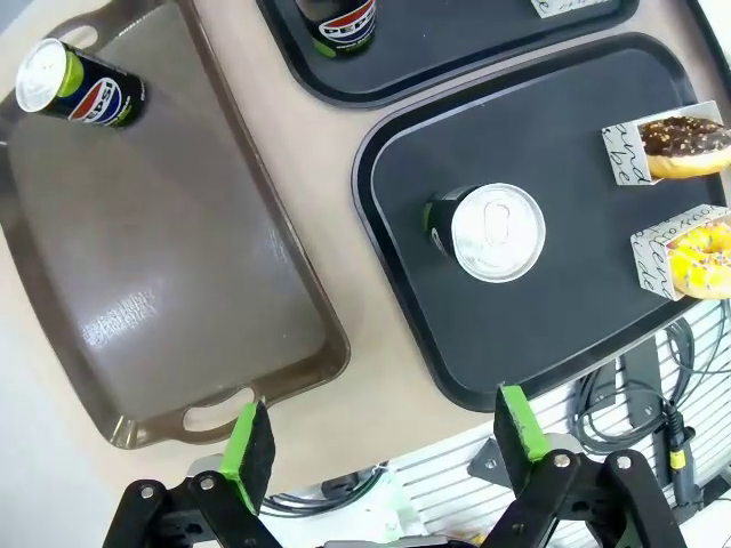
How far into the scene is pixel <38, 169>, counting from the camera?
315mm

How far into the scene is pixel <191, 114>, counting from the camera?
305mm

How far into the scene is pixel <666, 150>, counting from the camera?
238mm

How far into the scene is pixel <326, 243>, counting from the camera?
331mm

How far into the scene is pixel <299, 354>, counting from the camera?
348mm

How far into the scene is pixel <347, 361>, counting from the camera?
341mm

